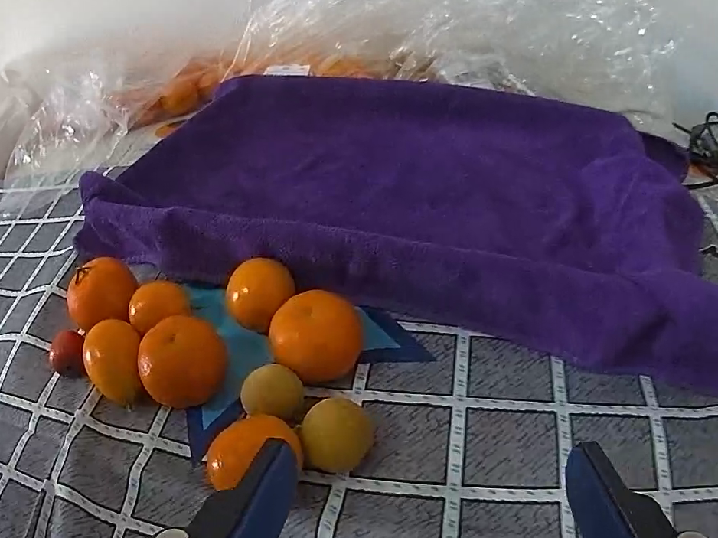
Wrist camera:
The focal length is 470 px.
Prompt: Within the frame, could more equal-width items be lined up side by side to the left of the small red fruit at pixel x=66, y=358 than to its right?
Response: no

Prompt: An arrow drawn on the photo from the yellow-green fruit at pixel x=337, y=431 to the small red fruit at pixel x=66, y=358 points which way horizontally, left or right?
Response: left

